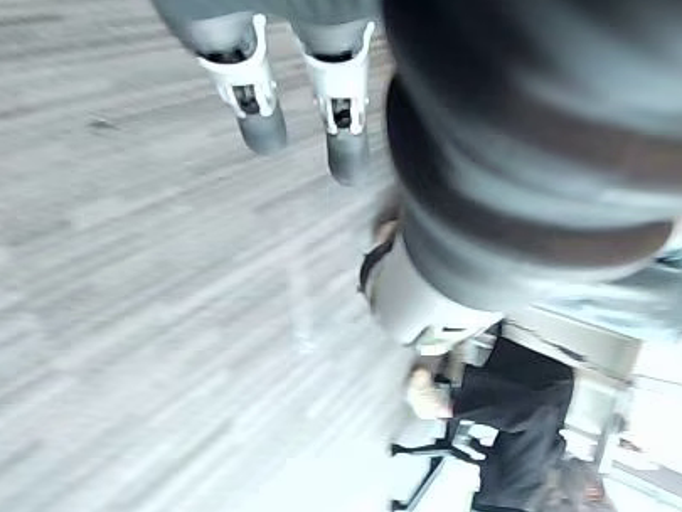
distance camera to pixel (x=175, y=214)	95.7 centimeters.
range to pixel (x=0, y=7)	65.4 centimeters.
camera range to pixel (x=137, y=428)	105.4 centimeters.
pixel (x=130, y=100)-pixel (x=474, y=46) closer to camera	Pixel (x=474, y=46).
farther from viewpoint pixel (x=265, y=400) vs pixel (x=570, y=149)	Pixel (x=265, y=400).
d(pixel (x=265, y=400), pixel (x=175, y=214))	62.5 centimeters.
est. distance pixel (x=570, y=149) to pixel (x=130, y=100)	85.3 centimeters.
